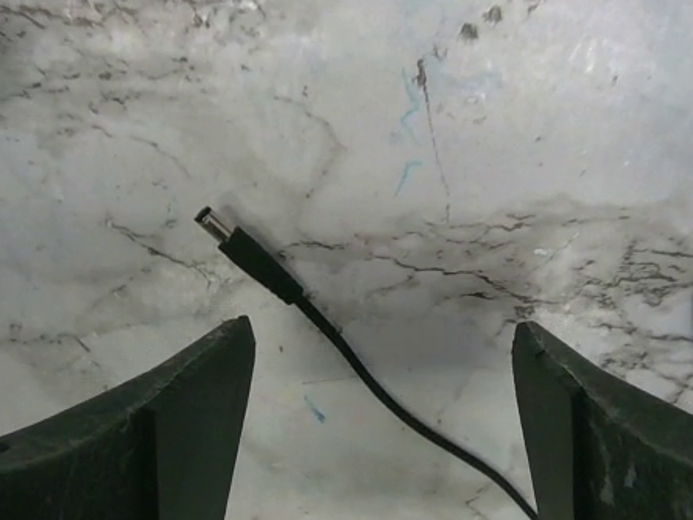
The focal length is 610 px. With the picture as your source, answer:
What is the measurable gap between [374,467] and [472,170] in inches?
3.83

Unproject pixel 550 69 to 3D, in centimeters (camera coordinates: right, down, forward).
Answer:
(5.3, -5.0, 15.5)

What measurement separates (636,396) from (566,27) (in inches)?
4.04

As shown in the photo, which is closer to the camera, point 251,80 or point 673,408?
point 673,408

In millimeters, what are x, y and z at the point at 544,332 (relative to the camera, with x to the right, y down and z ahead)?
(44, 16, 132)

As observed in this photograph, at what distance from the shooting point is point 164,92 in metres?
0.17

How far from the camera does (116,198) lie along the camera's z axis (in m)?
0.18

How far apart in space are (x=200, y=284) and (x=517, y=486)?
11.6 centimetres

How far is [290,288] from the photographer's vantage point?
176 millimetres

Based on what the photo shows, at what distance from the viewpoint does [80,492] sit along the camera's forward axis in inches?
2.94

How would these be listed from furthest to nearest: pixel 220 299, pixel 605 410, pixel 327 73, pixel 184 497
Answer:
1. pixel 220 299
2. pixel 327 73
3. pixel 184 497
4. pixel 605 410

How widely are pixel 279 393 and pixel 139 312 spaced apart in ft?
0.16

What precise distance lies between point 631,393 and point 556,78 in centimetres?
9.4

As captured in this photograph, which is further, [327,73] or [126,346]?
[126,346]

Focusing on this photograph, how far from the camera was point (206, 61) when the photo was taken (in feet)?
0.54

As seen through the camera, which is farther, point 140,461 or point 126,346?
point 126,346

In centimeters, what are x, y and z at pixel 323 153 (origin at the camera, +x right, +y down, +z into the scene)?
(-0.6, -2.9, 16.8)

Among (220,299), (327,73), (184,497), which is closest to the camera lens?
(184,497)

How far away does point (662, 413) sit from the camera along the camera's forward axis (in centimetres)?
8.4

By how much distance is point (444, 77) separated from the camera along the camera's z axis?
159mm

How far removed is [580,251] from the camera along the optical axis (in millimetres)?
167

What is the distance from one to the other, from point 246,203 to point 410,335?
60 mm

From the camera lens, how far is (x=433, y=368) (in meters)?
0.18
